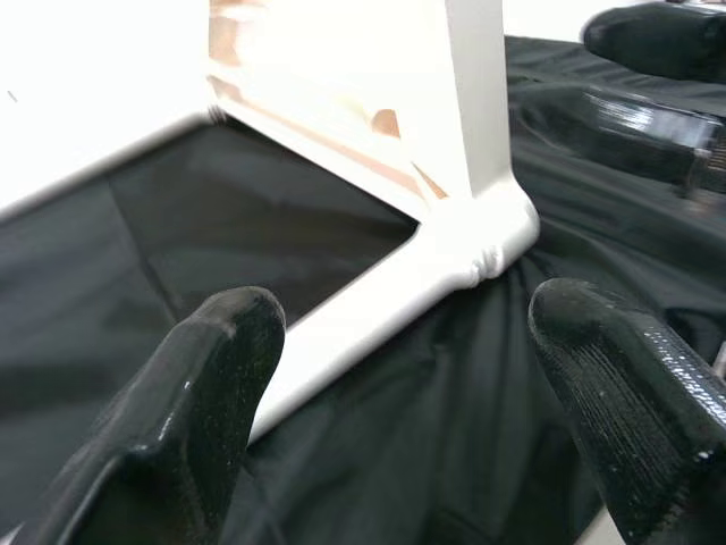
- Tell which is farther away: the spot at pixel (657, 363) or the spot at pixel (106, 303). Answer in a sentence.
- It would be the spot at pixel (106, 303).
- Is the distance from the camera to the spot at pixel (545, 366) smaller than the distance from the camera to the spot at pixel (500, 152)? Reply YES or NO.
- YES
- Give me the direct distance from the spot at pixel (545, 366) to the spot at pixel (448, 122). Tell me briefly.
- roughly 15.0 cm
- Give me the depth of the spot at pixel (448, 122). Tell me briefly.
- Maybe 21.5 cm.
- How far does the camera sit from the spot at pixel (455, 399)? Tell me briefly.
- About 19.5 cm.
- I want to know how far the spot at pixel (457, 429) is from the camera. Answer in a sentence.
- That's 18.5 cm.
